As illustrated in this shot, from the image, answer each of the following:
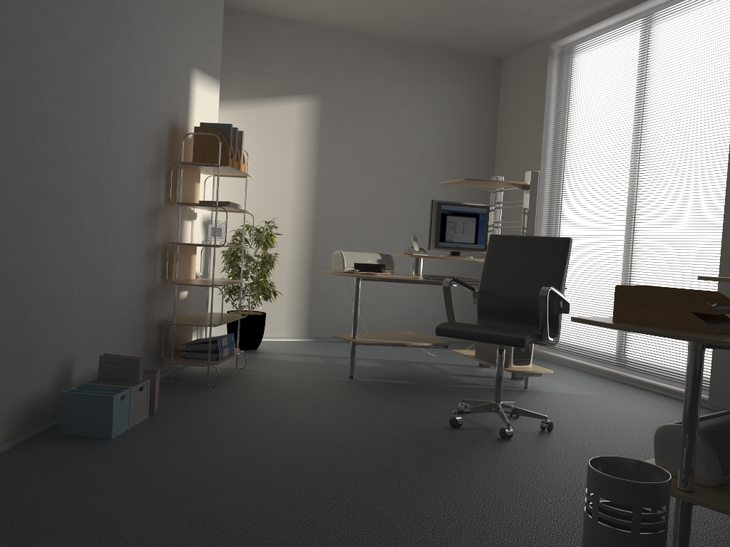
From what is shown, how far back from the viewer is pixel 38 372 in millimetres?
2821

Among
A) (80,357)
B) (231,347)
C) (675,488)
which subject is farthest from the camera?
(231,347)

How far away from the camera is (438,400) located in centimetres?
392

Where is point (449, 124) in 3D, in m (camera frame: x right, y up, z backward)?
(0.87, 1.53, -6.49)

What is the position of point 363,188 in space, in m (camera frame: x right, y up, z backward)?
(-0.01, 0.84, -6.20)

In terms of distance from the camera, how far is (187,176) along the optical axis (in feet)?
13.7

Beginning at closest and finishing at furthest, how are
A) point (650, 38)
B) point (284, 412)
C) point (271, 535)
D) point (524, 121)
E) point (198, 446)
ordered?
point (271, 535)
point (198, 446)
point (284, 412)
point (650, 38)
point (524, 121)

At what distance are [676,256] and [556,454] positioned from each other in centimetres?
242

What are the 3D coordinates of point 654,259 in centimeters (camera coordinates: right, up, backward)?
(216, 10, -472)

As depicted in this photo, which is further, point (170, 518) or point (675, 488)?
point (170, 518)

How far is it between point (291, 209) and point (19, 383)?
139 inches

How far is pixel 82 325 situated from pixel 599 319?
2436 millimetres

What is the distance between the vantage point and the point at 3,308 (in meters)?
2.56

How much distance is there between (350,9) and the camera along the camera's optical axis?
552 cm

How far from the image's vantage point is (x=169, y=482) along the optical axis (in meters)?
2.36

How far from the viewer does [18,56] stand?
255 centimetres

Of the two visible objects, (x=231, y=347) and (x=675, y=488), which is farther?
(x=231, y=347)

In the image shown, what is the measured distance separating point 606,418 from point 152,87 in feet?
10.9

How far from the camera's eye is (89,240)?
10.4 feet

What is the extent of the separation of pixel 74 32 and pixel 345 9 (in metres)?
3.09

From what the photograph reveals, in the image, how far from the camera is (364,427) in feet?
10.6

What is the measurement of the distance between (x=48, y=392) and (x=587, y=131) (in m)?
4.60

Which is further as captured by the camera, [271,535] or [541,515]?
[541,515]
